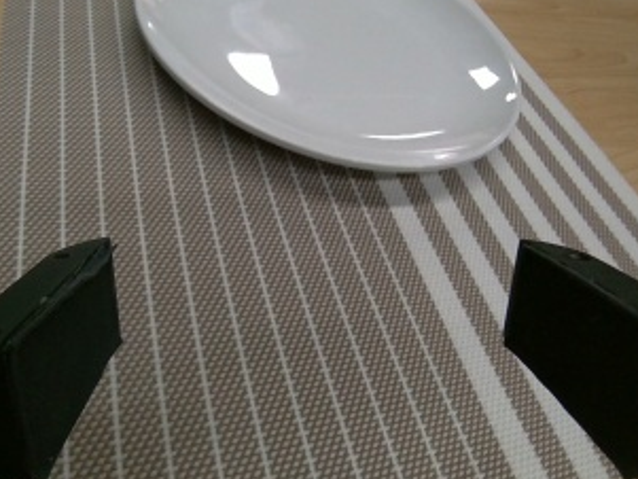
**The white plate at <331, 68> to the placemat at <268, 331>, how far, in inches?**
6.0

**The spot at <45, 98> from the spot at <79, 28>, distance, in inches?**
2.0

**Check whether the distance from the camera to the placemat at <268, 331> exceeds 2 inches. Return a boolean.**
True

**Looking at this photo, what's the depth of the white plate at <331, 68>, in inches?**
9.5

